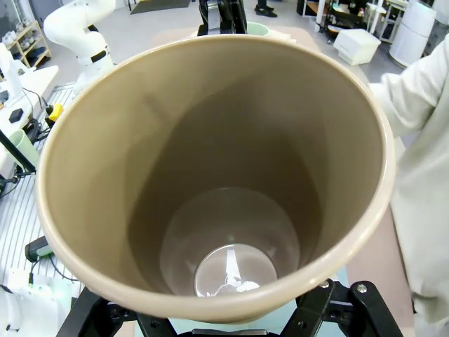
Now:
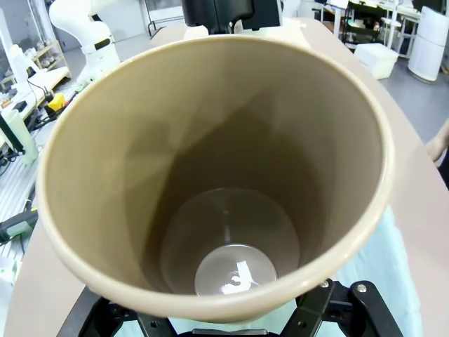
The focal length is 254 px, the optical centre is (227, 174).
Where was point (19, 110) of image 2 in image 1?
[18, 120]
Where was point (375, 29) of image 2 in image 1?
[360, 14]
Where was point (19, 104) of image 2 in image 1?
[16, 112]
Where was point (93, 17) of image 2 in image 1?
[89, 28]
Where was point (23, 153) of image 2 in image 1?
[34, 172]
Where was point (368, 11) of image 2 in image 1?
out of view
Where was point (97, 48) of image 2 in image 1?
[93, 61]
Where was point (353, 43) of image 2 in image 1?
[336, 25]
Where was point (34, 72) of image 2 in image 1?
[23, 72]
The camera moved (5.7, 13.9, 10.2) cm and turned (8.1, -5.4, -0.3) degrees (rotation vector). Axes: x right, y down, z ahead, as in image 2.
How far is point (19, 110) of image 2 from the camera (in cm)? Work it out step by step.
In image 1: (18, 120)
Lens distortion: too large to triangulate
Depth by eye: about 71.9 cm
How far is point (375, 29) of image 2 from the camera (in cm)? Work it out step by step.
In image 1: (360, 14)
Lens distortion: too large to triangulate
Depth by eye: about 209.4 cm
